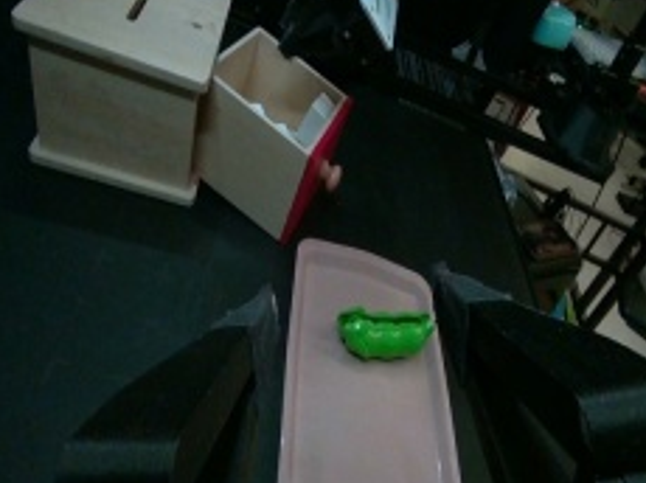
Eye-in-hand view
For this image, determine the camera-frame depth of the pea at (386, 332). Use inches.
15.4 in.
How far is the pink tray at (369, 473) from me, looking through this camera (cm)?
34.7 cm.
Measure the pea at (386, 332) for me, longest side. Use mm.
85 mm.
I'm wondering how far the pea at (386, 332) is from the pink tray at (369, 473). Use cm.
8.9 cm.
